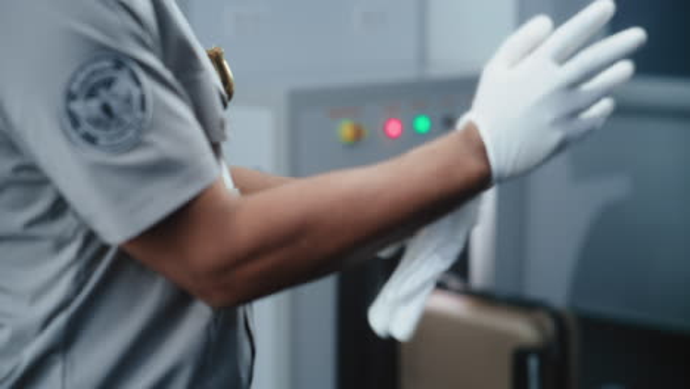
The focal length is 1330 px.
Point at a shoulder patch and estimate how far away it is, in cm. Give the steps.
Pixel: (106, 103)
Edge pixels: (103, 151), (111, 55)
Span in the image = sqrt((111 - 103)^2 + (151 - 55)^2) = 96 px
Physical span ≈ 8.1 cm
Depth = focal length * physical span / span in the image = 1330 * 8.1 / 96 = 112.2 cm
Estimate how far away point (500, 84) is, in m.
1.326
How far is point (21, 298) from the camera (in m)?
1.222
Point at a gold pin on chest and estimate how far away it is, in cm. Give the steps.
Pixel: (223, 71)
Edge pixels: (214, 47), (232, 97)
Span in the image = sqrt((232 - 214)^2 + (97 - 47)^2) = 53 px
Physical span ≈ 5.5 cm
Depth = focal length * physical span / span in the image = 1330 * 5.5 / 53 = 138.0 cm
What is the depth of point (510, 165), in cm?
126.8
